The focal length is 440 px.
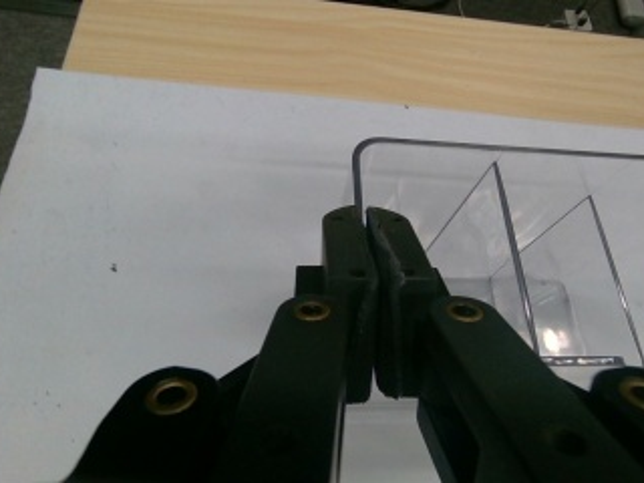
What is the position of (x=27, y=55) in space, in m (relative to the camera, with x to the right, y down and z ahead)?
(-0.638, -0.403, 0.953)

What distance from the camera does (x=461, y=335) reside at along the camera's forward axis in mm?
70

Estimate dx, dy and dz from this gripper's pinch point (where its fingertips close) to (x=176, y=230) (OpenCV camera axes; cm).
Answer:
(-8.2, -0.7, 9.8)

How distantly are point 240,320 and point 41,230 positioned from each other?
0.101m

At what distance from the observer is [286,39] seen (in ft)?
0.910

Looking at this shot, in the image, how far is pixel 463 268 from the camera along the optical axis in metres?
0.219

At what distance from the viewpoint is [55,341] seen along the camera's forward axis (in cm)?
18.7

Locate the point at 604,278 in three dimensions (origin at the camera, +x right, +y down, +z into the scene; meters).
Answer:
(0.147, 0.019, 0.222)

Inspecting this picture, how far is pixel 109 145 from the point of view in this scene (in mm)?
220

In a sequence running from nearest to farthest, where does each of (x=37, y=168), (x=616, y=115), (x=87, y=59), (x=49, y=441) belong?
(x=49, y=441) < (x=37, y=168) < (x=87, y=59) < (x=616, y=115)

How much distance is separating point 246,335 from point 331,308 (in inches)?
5.07

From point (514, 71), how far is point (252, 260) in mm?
216

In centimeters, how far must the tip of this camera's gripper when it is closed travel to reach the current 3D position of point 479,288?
12.6

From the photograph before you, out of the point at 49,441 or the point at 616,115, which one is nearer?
the point at 49,441

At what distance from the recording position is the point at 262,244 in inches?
8.31

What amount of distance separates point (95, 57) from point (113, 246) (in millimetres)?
131

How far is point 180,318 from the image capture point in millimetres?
195

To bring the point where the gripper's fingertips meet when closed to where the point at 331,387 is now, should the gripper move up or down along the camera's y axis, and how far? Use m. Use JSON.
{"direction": "down", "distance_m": 0.018}

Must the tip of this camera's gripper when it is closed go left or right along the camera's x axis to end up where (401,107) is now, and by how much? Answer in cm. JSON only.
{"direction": "right", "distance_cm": 3.3}

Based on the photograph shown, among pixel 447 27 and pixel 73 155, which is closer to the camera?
pixel 73 155

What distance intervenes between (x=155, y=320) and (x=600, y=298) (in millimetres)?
217

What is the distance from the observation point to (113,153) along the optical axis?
21.9 centimetres

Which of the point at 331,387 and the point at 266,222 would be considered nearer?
the point at 331,387

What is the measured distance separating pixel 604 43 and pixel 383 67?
167 millimetres

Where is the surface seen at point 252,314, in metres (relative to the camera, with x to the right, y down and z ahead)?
(-0.031, 0.033, 0.199)

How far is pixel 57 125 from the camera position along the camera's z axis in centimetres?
22.1

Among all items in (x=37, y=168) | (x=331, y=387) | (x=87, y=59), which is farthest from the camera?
(x=87, y=59)
